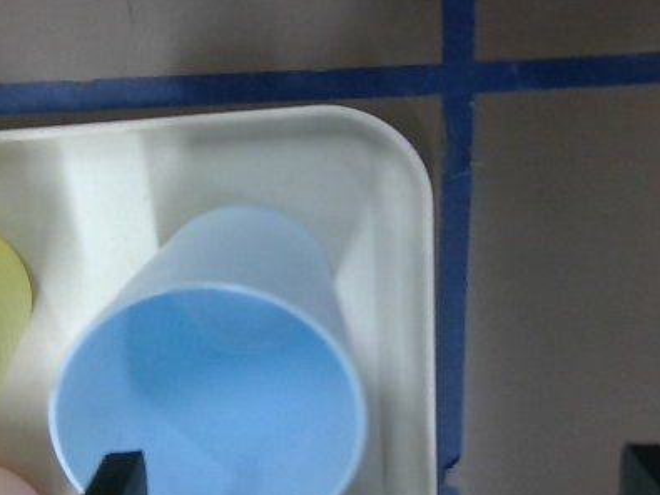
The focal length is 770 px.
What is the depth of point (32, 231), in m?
0.28
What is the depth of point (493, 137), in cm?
27.0
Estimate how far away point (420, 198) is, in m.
0.27
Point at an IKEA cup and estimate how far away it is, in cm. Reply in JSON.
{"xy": [216, 368], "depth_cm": 26.2}
